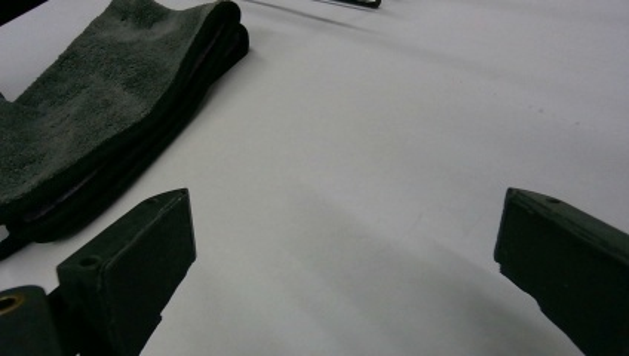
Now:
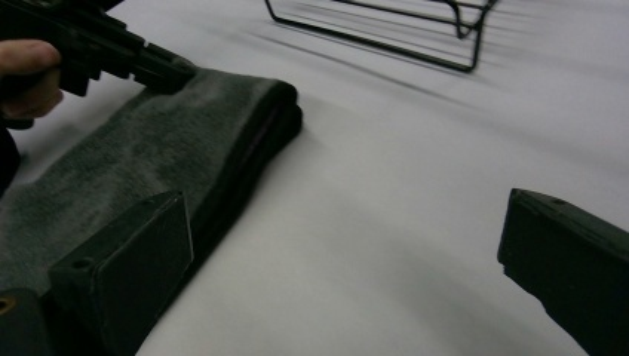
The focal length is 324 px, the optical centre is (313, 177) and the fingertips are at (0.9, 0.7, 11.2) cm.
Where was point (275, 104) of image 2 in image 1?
[222, 20]
